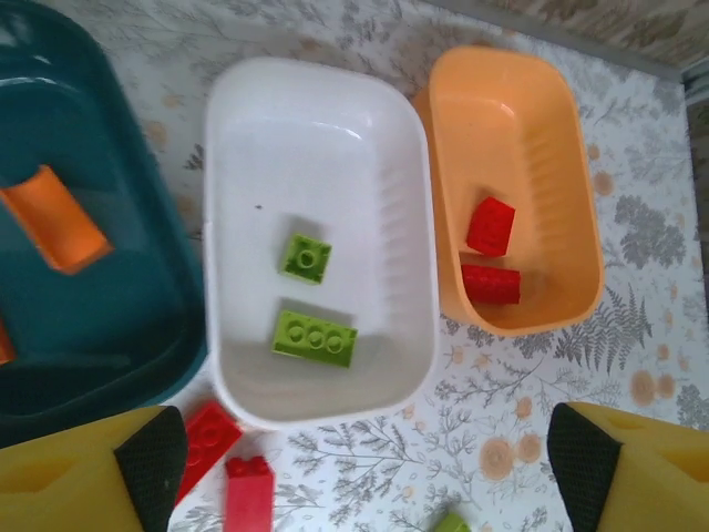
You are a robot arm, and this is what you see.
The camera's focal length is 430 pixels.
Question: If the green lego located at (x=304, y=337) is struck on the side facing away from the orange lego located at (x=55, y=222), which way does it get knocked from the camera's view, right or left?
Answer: left

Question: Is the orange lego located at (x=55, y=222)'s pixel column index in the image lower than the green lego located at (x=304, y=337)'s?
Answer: yes

